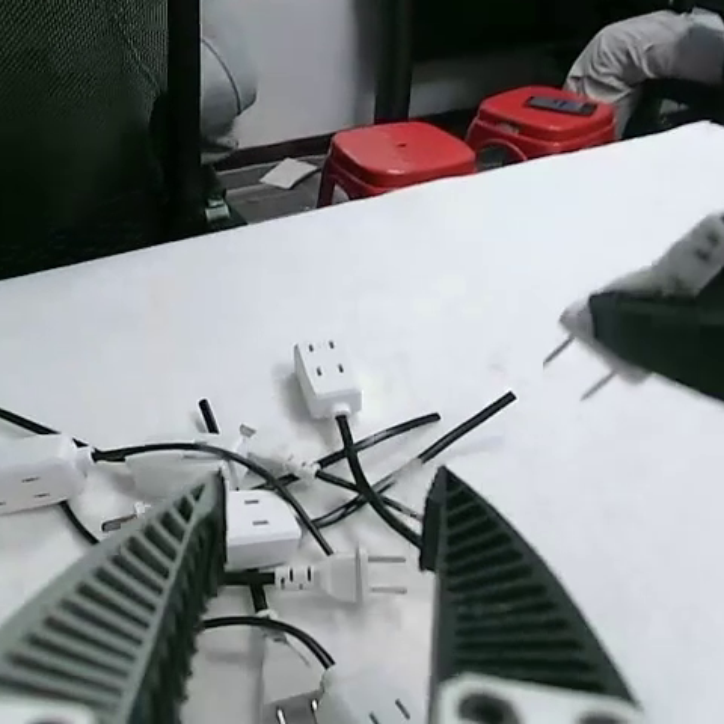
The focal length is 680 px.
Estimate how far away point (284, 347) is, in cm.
40.1
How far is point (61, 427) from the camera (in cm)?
35.7
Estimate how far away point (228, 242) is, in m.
0.501
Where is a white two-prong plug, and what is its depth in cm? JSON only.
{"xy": [344, 573], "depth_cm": 28.2}
